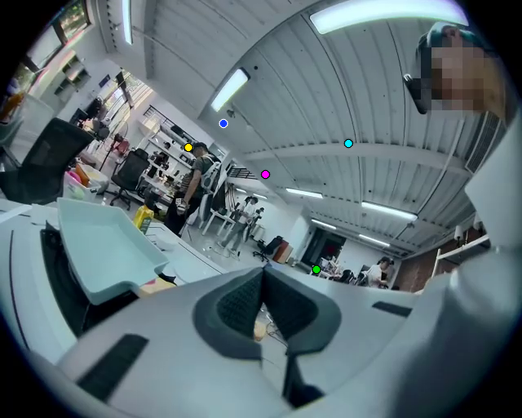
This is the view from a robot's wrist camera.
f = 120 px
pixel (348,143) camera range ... 1.6 m.
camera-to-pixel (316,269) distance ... 3.0 m.
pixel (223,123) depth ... 2.8 m.
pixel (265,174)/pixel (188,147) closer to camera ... Pixel (188,147).
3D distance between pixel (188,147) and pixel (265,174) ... 2.8 m.
